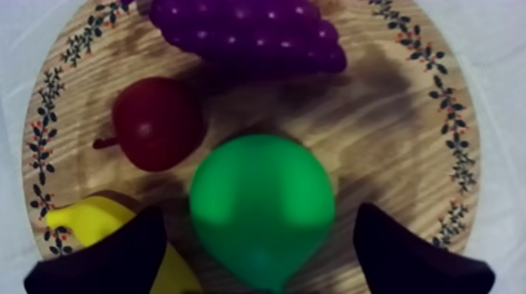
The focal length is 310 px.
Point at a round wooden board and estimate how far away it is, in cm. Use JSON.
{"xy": [390, 117], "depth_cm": 17.5}
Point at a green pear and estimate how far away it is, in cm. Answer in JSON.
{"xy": [262, 208], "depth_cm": 12.1}
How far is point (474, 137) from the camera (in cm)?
17.1
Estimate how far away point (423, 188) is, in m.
0.171
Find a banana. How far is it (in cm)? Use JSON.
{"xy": [86, 224], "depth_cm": 13.9}
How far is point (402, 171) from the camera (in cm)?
17.3
